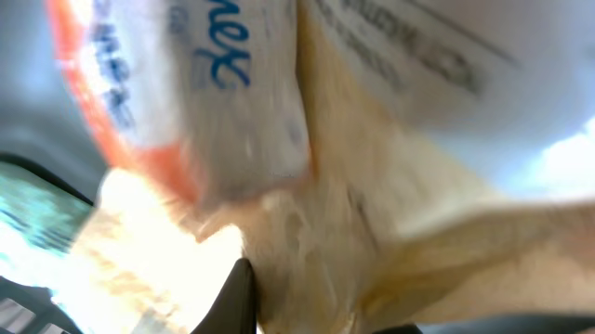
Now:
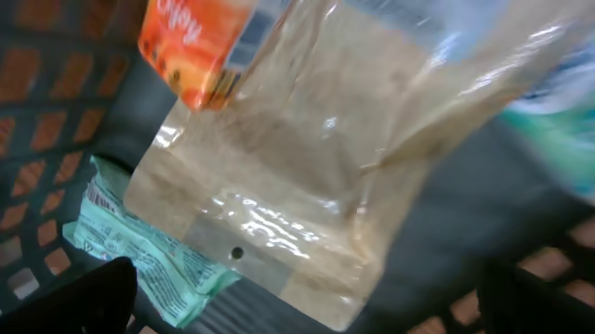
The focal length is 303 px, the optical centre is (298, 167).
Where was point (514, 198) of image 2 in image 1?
out of view
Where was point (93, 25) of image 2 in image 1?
out of view
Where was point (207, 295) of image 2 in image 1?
out of view
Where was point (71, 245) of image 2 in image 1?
out of view
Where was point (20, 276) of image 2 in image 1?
out of view
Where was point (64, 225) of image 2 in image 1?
out of view
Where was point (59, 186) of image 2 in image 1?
out of view
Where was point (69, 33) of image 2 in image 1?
out of view
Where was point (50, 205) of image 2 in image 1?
out of view
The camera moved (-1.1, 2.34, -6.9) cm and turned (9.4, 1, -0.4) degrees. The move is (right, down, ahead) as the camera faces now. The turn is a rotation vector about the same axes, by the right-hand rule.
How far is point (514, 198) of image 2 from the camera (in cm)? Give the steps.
In image 1: out of view, so can't triangulate
Depth by eye: about 16.6 cm
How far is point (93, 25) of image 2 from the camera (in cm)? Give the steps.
In image 1: out of view, so can't triangulate
Depth by eye: about 13.1 cm
